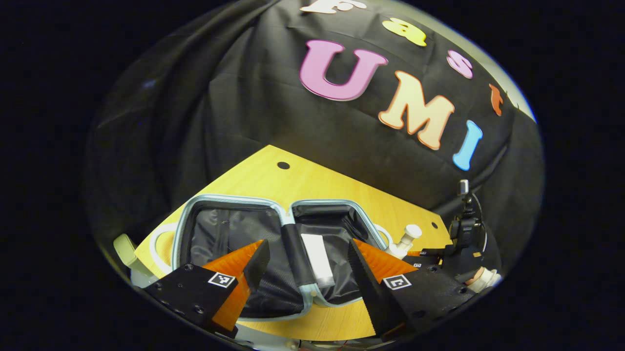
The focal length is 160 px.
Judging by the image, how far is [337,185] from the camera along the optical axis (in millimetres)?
650

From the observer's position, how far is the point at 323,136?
654 mm

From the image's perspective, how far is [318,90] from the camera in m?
0.53

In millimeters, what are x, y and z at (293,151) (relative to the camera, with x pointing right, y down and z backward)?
(-90, -150, -734)

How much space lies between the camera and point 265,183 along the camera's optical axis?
515 millimetres

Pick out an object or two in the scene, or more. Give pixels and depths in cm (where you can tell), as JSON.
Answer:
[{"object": "pump bottle", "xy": [407, 239]}, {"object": "white tube", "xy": [317, 258]}, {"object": "suitcase", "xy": [229, 199], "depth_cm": 30.7}, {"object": "yellow table", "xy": [302, 180], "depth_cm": 60.2}]

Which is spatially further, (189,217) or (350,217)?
(350,217)

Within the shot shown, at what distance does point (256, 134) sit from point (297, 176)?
0.34 meters

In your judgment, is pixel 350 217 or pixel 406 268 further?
pixel 350 217

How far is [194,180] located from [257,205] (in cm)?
67.7

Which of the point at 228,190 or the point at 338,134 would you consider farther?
the point at 338,134

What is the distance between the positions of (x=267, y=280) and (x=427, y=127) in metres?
0.79

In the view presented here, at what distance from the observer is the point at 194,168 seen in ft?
2.25

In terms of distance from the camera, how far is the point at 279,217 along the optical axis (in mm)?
328

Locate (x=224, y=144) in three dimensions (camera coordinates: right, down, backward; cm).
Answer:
(-47.8, -21.2, -73.5)

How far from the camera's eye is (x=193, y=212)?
0.26 metres

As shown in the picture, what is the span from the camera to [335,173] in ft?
2.41

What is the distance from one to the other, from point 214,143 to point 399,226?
100.2 centimetres
